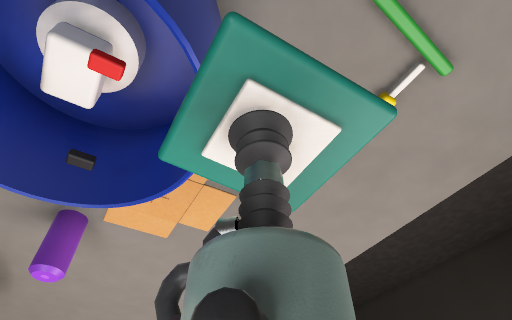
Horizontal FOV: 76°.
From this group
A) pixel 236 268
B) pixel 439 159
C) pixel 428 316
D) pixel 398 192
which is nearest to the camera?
pixel 236 268

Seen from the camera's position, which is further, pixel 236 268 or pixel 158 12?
pixel 158 12

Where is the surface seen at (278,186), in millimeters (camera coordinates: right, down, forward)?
(7, 8, 98)

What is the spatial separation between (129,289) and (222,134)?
2.136 feet

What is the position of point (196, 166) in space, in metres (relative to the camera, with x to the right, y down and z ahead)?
(-0.025, 0.003, 0.139)

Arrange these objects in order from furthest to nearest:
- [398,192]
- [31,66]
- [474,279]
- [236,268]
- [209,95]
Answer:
[474,279]
[398,192]
[31,66]
[209,95]
[236,268]

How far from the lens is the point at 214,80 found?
0.362ft

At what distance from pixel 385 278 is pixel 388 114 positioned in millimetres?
2457

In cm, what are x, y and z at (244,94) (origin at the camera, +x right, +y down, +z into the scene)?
(-0.4, -2.2, 11.1)

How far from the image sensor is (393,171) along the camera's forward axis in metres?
0.420

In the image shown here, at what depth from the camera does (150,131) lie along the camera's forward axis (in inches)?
14.08

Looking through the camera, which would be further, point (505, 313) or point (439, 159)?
point (505, 313)

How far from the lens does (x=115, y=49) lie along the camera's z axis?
0.262 meters

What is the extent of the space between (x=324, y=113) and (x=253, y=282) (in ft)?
0.238

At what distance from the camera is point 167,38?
0.291 meters

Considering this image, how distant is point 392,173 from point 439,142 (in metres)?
0.067

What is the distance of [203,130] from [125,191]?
0.203m

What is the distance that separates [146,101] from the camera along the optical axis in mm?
338

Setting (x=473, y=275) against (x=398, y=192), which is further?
(x=473, y=275)

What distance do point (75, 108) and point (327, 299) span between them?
356 mm

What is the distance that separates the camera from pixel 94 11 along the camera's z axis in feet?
0.812

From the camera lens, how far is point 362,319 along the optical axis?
2.506 metres

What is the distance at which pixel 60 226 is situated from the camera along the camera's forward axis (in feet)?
1.488
